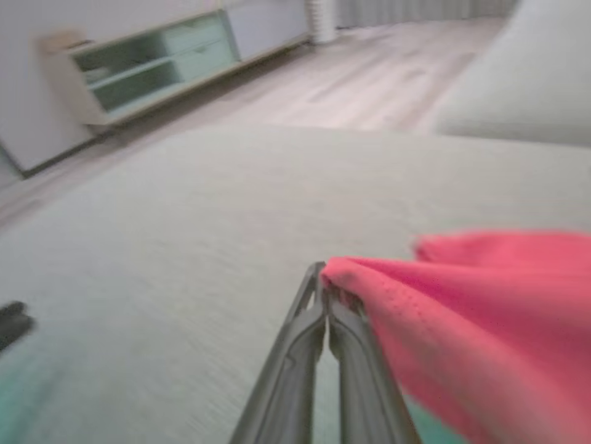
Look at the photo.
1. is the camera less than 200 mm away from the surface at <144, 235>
No.
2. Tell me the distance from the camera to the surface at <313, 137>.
Approx. 399 mm.
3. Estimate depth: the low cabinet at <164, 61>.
Approx. 1942 mm.
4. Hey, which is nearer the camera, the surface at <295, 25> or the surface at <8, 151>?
The surface at <8, 151>.
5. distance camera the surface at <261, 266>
Approx. 219 mm.
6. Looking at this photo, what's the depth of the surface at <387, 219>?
Approx. 222 mm.
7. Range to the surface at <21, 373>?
Approx. 218 mm.
